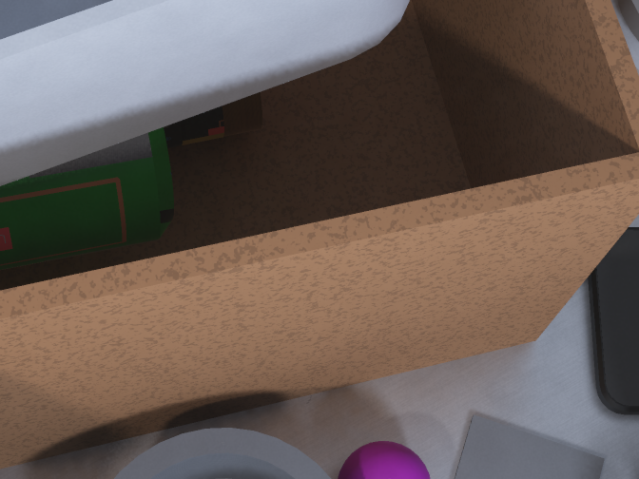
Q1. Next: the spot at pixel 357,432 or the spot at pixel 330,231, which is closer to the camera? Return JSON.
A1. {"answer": "spot at pixel 330,231"}

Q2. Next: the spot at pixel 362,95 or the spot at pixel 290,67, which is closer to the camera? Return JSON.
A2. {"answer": "spot at pixel 290,67"}

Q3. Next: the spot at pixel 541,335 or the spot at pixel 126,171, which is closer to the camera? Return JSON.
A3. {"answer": "spot at pixel 126,171"}

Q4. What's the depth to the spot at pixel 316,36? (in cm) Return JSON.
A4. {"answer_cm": 40}

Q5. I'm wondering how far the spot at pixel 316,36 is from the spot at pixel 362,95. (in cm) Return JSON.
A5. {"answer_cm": 15}

